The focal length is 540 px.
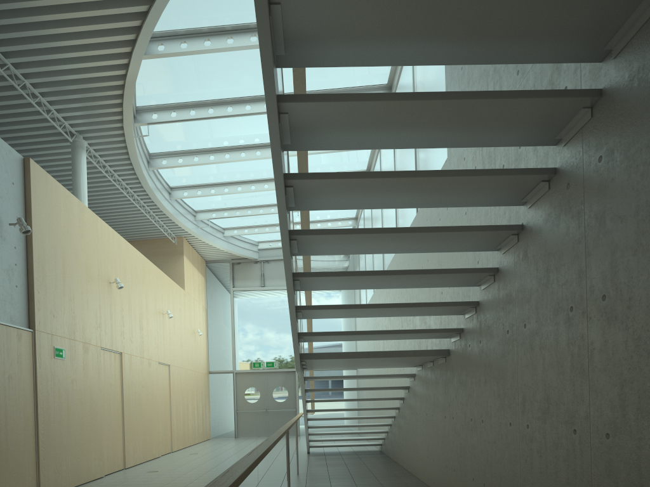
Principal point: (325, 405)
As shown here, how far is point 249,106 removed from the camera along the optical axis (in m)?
8.87

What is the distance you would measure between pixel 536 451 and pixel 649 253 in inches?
58.9

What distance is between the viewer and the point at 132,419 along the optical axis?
9.80m

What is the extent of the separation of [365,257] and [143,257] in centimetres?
555

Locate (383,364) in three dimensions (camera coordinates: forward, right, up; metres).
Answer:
(6.55, 0.71, 0.48)

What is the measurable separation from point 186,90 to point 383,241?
6395 mm

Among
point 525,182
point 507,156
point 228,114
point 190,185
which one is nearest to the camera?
point 525,182

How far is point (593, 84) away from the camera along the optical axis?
102 inches

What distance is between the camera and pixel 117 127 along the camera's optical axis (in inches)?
325

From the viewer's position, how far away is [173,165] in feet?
33.9

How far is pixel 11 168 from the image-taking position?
20.3 feet

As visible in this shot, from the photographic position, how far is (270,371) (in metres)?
17.3

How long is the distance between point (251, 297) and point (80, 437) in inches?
409

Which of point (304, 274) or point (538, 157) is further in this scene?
point (304, 274)

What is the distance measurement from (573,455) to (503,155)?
7.32 ft

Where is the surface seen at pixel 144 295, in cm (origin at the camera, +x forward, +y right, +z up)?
(1072, -359, 217)

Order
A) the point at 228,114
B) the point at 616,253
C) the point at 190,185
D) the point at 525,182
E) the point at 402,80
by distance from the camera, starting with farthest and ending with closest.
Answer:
the point at 190,185
the point at 228,114
the point at 402,80
the point at 525,182
the point at 616,253

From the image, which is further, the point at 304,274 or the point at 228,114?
the point at 228,114

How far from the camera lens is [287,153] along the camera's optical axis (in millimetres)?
4210

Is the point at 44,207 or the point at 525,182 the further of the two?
the point at 44,207

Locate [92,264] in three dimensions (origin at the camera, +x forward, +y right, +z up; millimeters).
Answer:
(8210, -3542, 2144)

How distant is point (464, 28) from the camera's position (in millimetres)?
2255

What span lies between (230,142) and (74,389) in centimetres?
564
